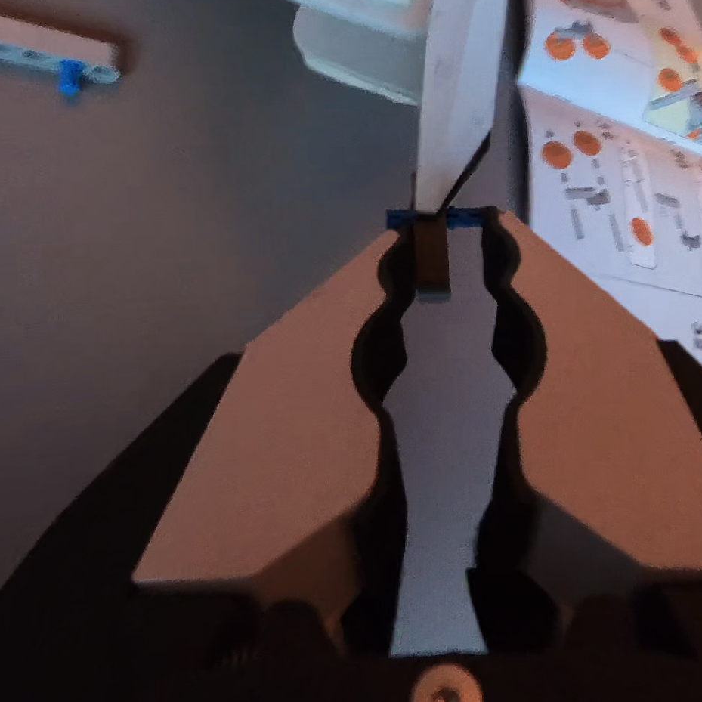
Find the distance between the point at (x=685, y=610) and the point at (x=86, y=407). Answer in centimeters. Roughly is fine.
15

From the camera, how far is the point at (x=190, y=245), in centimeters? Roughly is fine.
18

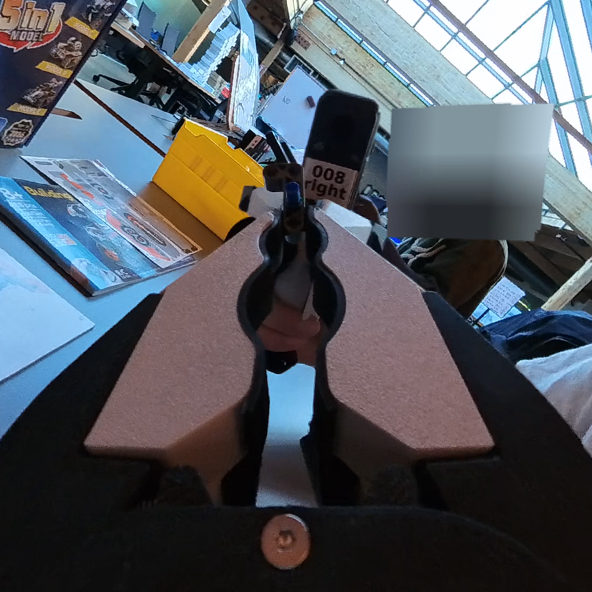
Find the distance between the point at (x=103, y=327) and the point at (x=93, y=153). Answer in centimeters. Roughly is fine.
33

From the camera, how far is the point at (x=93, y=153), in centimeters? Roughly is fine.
51

